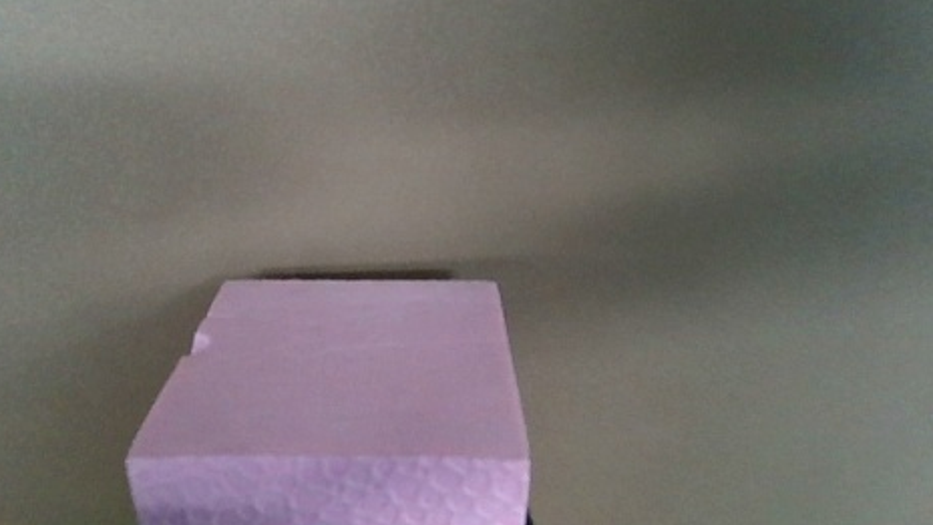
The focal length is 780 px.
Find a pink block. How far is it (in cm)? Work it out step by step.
Pixel: (330, 459)
Edge pixels: (135, 500), (525, 500)
Size in pixels = 525 - 135 = 390 px
Actual size ≈ 5.9 cm
Depth = focal length · actual size / size in pixels = 780 · 5.9 / 390 = 11.8 cm
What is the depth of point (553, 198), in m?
0.184
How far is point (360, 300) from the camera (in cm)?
16.2
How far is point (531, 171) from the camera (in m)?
0.181
